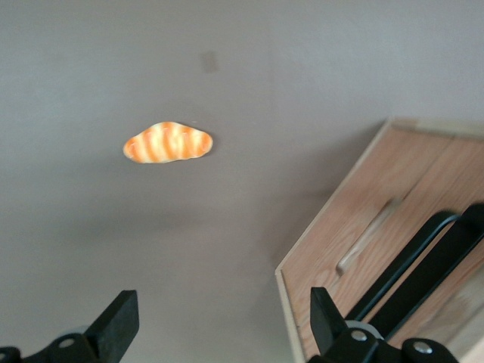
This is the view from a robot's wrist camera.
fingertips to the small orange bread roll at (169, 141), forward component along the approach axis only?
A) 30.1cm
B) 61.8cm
A

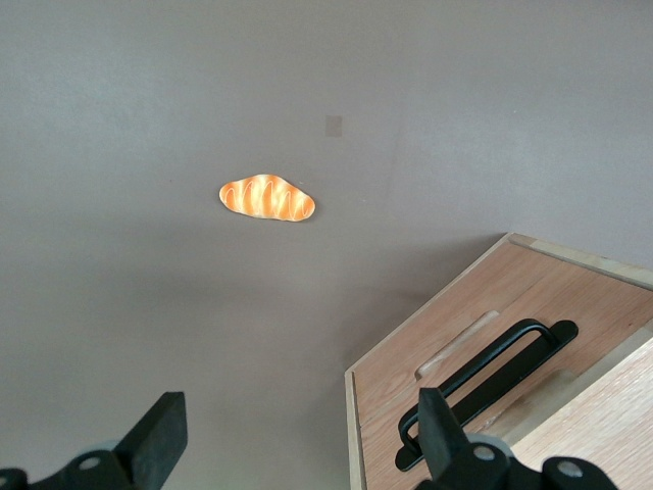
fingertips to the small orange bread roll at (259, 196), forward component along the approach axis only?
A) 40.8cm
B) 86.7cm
A

